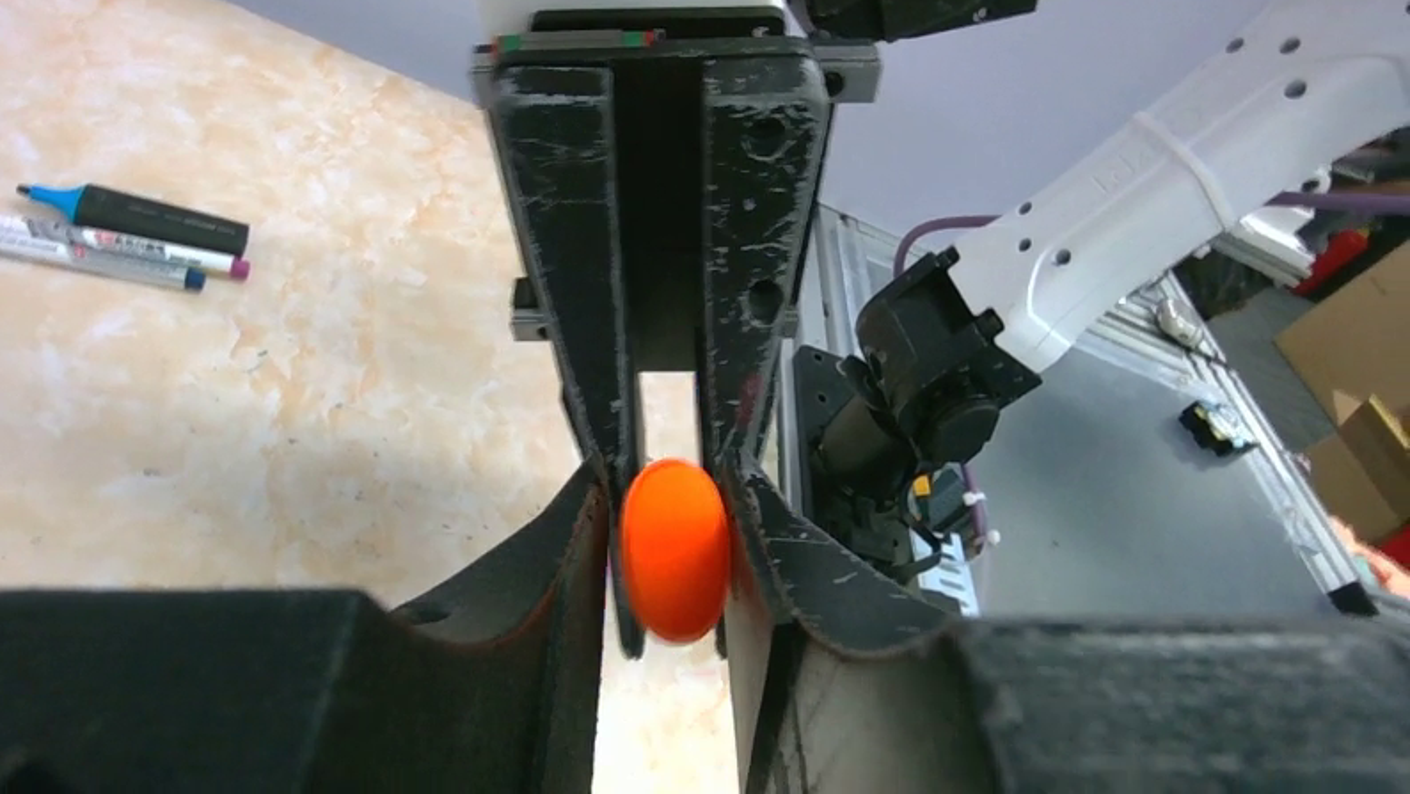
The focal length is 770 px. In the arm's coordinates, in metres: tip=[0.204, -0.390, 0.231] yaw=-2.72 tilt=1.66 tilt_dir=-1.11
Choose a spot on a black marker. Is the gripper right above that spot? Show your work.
Black marker: at (95, 206)
Spot straight below the gripper: below the image
Offset right in the image ≈ -0.235 m
Offset up in the image ≈ 0.228 m
Image right, in the arm's axes = (cos(yaw), sin(yaw)) = (cos(-2.72), sin(-2.72)) = (-0.912, -0.409)
Image up, in the arm's axes = (-sin(yaw), cos(yaw)) = (0.409, -0.912)
Move = offset right · image right + offset up · image up = -0.235 · (-0.912, -0.409) + 0.228 · (0.409, -0.912) = (0.308, -0.112) m
New position = tip + move = (0.204, -0.390) + (0.308, -0.112) = (0.512, -0.502) m
Distance to move = √(0.308² + (-0.112)²) = 0.328 m
Lined up (within 0.02 m)? 0.328 ≥ 0.02, so no
